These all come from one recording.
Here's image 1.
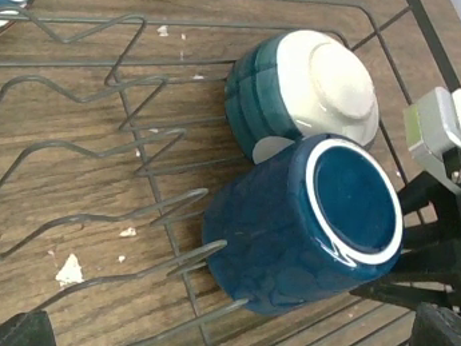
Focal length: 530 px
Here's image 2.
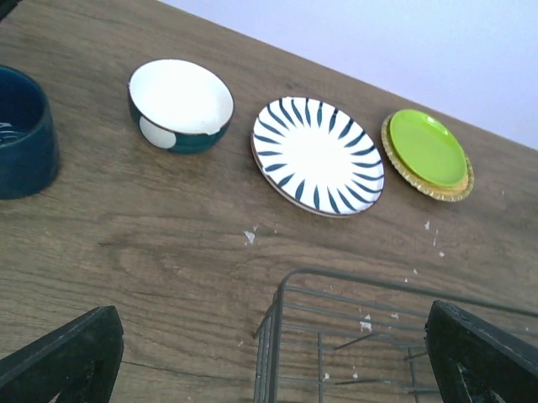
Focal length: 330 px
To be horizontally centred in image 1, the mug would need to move left.
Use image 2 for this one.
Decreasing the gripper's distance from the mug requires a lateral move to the left.
